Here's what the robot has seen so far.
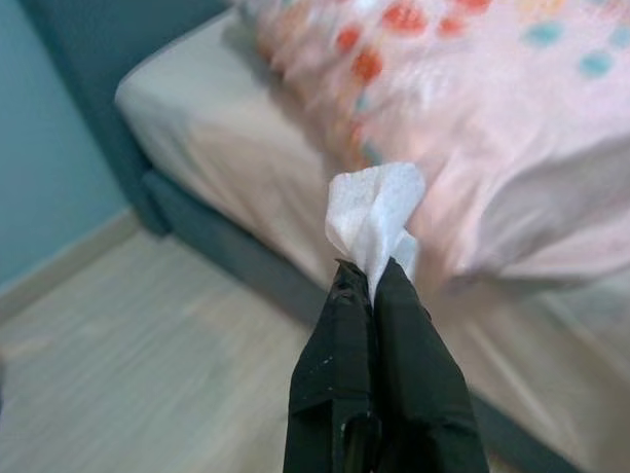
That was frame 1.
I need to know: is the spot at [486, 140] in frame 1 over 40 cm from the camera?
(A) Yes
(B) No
(B)
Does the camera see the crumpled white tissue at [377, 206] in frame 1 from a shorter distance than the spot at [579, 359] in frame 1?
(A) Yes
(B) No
(A)
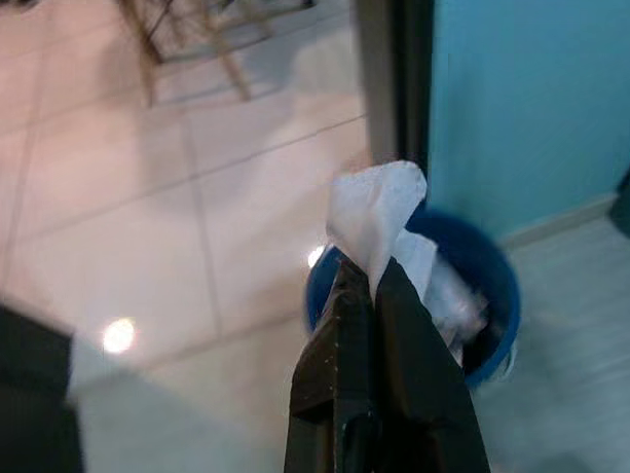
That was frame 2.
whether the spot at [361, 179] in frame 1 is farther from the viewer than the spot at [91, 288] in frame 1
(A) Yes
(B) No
(B)
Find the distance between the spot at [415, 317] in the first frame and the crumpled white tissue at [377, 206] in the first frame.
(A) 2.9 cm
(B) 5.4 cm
(A)
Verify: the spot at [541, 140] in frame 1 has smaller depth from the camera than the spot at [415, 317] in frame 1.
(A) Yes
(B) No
(B)
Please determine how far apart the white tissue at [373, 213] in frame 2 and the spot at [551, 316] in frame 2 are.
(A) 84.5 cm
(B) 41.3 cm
(A)
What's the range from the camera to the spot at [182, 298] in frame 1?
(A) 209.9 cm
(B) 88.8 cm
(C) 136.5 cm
(B)
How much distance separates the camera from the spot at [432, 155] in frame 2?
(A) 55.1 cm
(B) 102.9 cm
(A)
